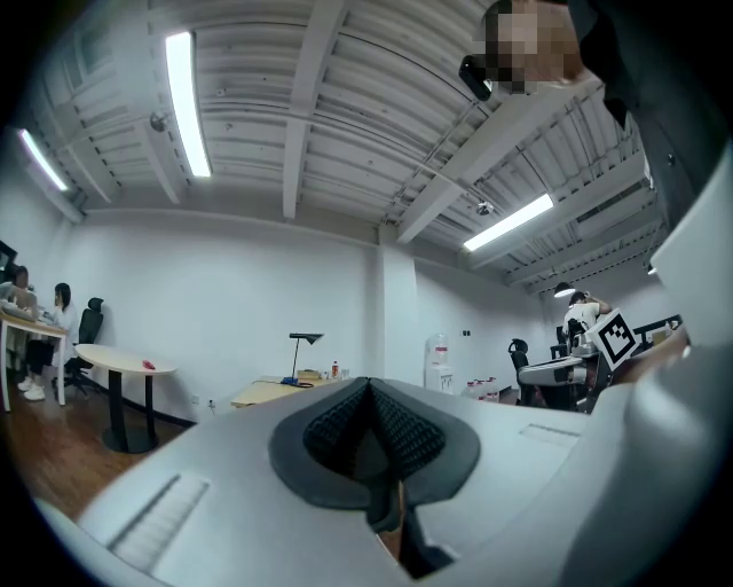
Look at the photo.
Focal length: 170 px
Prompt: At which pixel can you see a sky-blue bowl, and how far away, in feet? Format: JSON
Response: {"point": null, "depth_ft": null}

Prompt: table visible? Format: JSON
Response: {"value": true}

